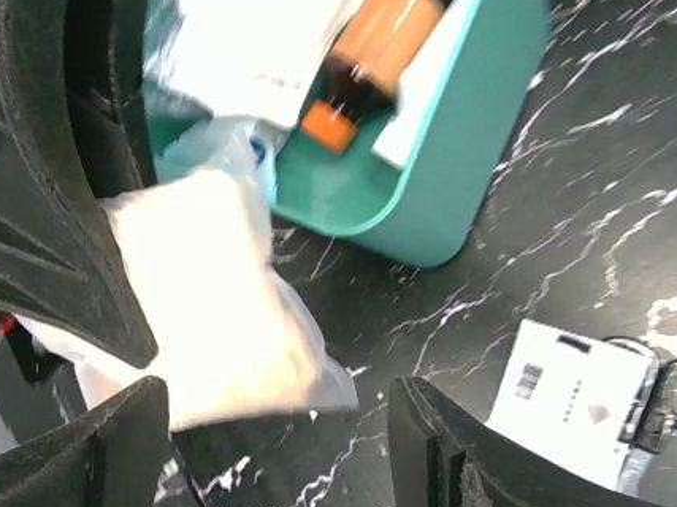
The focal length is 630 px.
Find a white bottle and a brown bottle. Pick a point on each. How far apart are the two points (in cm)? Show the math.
White bottle: at (420, 80), depth ≈ 30.4 cm
Brown bottle: at (401, 10), depth ≈ 31.1 cm
Offset in the image plane ≈ 3.9 cm
Depth offset = 31.1 - 30.4 = 0.7 cm
Total distance = √(offset in the image plane² + depth offset²) = √(3.9² + 0.7²) = 4.0 cm
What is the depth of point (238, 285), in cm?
17.7
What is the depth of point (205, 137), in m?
0.37
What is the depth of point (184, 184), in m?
0.17
